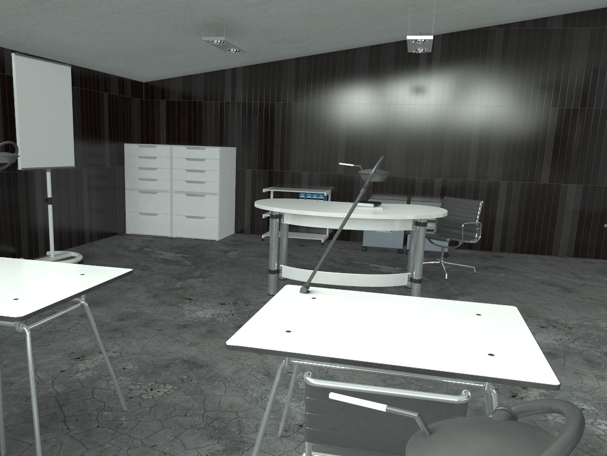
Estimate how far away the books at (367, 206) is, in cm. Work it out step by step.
Edge pixels: (356, 206), (382, 207)
Actual span ~ 22.0 cm
Span in the image = sqrt((382 - 356)**2 + (207 - 206)**2) = 26 px
Focal length ~ 530 px
Depth = focal length * actual span / span in the image = 530 * 22.0 / 26 = 448.5 cm
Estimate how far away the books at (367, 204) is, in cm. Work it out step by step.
Edge pixels: (357, 203), (381, 203)
Actual span ~ 19.8 cm
Span in the image = 381 - 357 = 24 px
Depth = focal length * actual span / span in the image = 530 * 19.8 / 24 = 437.2 cm
